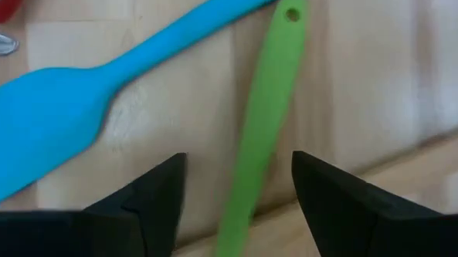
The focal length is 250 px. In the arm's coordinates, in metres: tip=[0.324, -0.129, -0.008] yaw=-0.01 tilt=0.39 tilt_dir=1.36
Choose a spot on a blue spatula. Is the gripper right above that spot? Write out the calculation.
Blue spatula: at (35, 120)
Going straight down, the gripper lands at: (241, 164)
Offset right in the picture ≈ -0.084 m
Offset up in the picture ≈ 0.018 m
Picture right, in the arm's axes = (cos(yaw), sin(yaw)) = (cos(-0.01), sin(-0.01)) = (1.000, -0.010)
Picture up, in the arm's axes = (-sin(yaw), cos(yaw)) = (0.010, 1.000)
Move = offset right × picture right + offset up × picture up = -0.084 × (1.000, -0.010) + 0.018 × (0.010, 1.000) = (-0.084, 0.019) m
New position = tip + move = (0.324, -0.129) + (-0.084, 0.019) = (0.240, -0.110) m
Distance to move = √((-0.084)² + 0.019²) = 0.086 m
Lined up (within 0.02 m)? 0.086 ≥ 0.02, so no
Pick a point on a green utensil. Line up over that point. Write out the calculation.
Green utensil: at (283, 49)
Going straight down, the gripper lands at: (241, 164)
Offset right in the picture ≈ 0.018 m
Offset up in the picture ≈ 0.049 m
Picture right, in the arm's axes = (cos(yaw), sin(yaw)) = (cos(-0.01), sin(-0.01)) = (1.000, -0.010)
Picture up, in the arm's axes = (-sin(yaw), cos(yaw)) = (0.010, 1.000)
Move = offset right × picture right + offset up × picture up = 0.018 × (1.000, -0.010) + 0.049 × (0.010, 1.000) = (0.018, 0.049) m
New position = tip + move = (0.324, -0.129) + (0.018, 0.049) = (0.342, -0.080) m
Distance to move = √(0.018² + 0.049²) = 0.052 m
Lined up already (within 0.02 m)? 0.052 ≥ 0.02, so no
